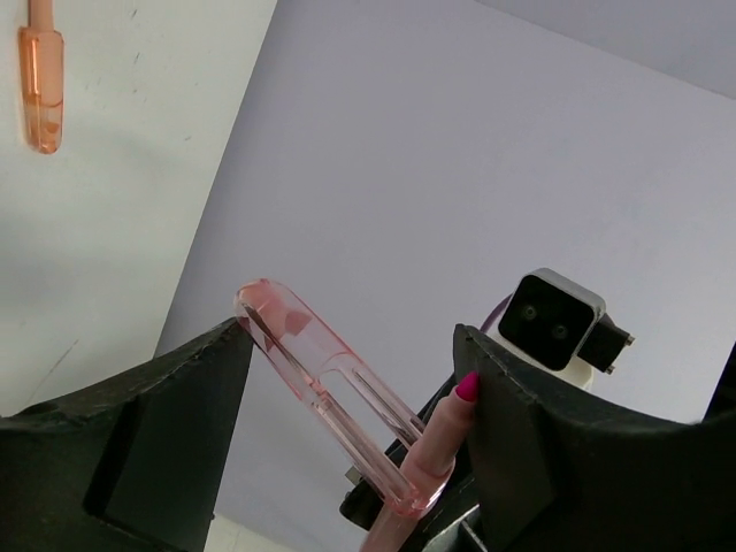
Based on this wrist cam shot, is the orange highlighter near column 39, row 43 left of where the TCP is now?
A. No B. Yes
B
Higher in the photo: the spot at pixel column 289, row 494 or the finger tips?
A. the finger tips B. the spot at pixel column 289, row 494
A
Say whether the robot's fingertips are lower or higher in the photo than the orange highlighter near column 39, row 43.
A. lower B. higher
A
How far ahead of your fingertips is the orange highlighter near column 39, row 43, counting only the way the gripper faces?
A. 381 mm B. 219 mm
B
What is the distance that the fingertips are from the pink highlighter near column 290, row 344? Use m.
0.020 m
